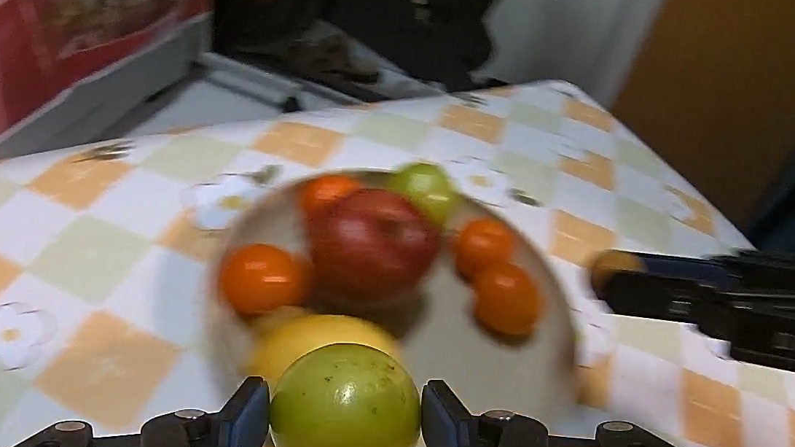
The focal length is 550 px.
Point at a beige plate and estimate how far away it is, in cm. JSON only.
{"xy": [529, 375], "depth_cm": 27.6}
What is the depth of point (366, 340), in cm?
21.8
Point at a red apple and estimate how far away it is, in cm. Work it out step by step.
Pixel: (371, 244)
Opposite edges: (332, 297), (406, 199)
Apparent size = √((406 − 332)² + (297 − 199)²) = 123 px
Actual size ≈ 6.0 cm
Distance from the camera = focal length × actual size ÷ apparent size = 550 × 6.0 ÷ 123 = 26.8 cm
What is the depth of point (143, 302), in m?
0.277
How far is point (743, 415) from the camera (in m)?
0.285
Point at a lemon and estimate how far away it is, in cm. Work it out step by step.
Pixel: (290, 340)
Opposite edges: (246, 362), (386, 331)
Apparent size = √((386 − 246)² + (362 − 331)²) = 143 px
Actual size ≈ 5.9 cm
Distance from the camera = focal length × actual size ÷ apparent size = 550 × 5.9 ÷ 143 = 22.7 cm
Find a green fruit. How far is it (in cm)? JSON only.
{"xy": [347, 415], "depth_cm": 13.5}
